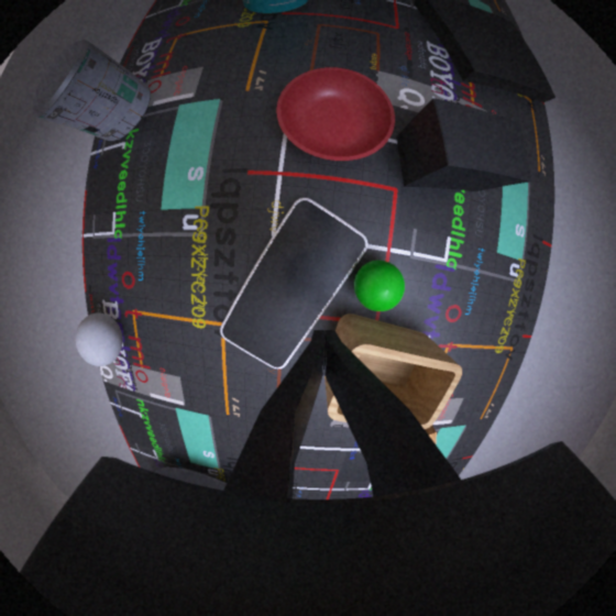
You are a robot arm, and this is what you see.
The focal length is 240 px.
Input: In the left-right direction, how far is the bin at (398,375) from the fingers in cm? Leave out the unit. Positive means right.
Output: 8.0
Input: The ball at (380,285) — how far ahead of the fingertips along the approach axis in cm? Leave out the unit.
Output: 2.9
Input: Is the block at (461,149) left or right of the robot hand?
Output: right
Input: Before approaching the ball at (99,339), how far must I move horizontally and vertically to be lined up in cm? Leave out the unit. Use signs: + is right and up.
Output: (-21.0, -1.4)
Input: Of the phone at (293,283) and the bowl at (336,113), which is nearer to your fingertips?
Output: phone
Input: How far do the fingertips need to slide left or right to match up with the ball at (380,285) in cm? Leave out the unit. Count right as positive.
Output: 4.0
